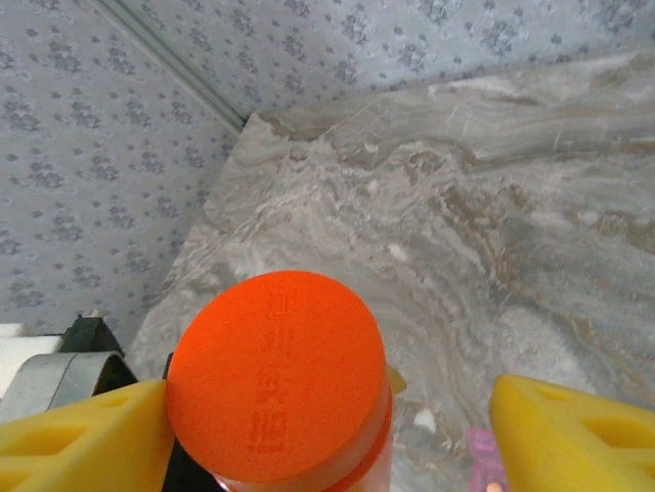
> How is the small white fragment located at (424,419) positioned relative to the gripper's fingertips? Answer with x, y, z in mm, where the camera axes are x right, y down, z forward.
(85, 121, 266)
